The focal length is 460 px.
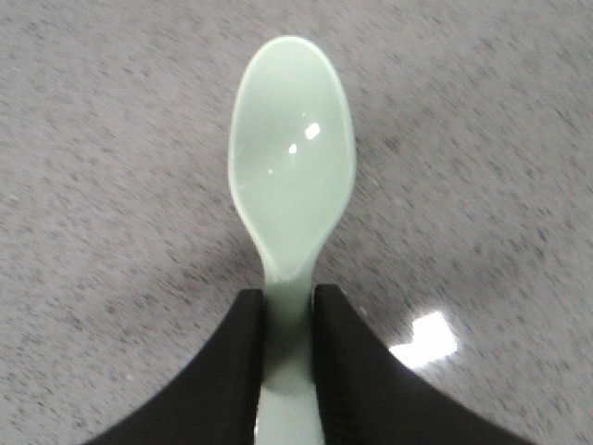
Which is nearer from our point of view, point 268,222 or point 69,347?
point 268,222

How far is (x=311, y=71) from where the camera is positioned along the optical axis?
11.0 cm

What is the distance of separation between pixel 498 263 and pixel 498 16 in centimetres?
13.9

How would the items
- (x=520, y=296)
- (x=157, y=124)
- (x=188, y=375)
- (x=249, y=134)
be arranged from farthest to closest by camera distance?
(x=157, y=124) → (x=520, y=296) → (x=249, y=134) → (x=188, y=375)

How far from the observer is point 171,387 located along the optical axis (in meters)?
0.074

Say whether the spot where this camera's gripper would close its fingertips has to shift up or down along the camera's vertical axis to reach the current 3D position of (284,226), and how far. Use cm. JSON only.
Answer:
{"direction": "up", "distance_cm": 2.4}

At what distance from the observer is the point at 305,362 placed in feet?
0.368

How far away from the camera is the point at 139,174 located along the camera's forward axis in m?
0.264

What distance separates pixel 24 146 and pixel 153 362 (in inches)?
5.81

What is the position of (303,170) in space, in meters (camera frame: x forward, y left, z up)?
(0.113, -0.004, 0.008)

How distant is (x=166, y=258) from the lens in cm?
25.4

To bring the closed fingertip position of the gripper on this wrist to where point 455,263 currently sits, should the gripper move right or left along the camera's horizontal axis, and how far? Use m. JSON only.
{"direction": "right", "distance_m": 0.087}

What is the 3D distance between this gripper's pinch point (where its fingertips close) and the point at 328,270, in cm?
12.7

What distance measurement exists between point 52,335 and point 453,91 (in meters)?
0.257

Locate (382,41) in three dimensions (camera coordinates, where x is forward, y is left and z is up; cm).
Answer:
(26.5, -5.5, 9.3)

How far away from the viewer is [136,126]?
269mm

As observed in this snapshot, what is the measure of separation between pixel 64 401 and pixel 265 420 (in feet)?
0.583

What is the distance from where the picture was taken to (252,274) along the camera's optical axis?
0.815ft

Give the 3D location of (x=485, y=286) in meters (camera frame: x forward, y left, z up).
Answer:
(0.237, -0.102, -0.043)

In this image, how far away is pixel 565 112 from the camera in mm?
248

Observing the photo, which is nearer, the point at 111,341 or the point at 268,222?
the point at 268,222

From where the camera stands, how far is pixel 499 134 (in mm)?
249

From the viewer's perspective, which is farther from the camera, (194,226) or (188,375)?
(194,226)

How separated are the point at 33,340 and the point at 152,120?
0.450 feet

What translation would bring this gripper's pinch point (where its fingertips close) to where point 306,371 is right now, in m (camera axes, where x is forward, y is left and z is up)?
(-0.008, -0.004, -0.011)

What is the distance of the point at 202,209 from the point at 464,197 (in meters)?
0.143

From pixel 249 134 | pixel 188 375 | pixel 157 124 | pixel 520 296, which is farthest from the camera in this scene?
pixel 157 124
